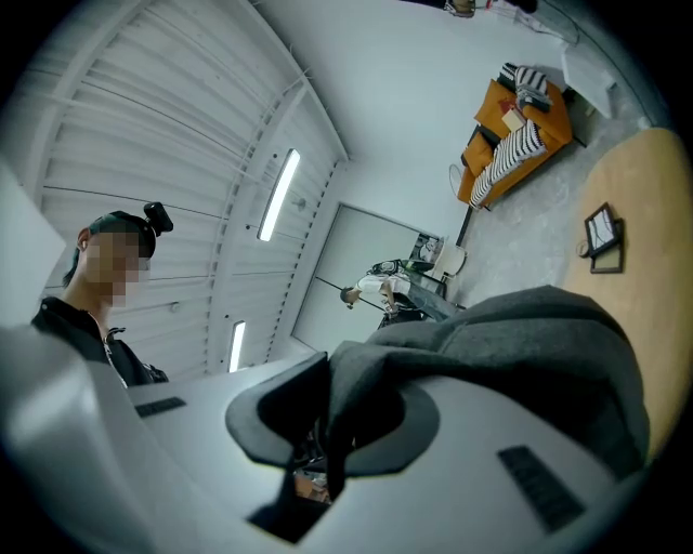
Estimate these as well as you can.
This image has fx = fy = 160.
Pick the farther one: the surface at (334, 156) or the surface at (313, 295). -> the surface at (313, 295)
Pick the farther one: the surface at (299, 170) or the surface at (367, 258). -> the surface at (367, 258)
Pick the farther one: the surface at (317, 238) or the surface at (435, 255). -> the surface at (317, 238)
